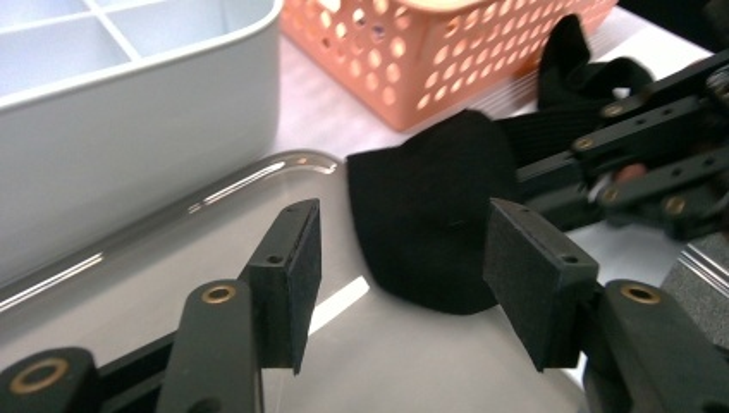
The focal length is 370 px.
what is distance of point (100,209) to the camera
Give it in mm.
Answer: Roughly 146 millimetres
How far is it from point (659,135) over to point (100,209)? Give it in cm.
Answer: Roughly 23.7 centimetres
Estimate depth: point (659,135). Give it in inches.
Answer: Roughly 6.4 inches
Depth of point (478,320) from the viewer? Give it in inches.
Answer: Roughly 6.4 inches
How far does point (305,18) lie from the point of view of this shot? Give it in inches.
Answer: Roughly 9.2 inches
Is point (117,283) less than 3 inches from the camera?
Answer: No
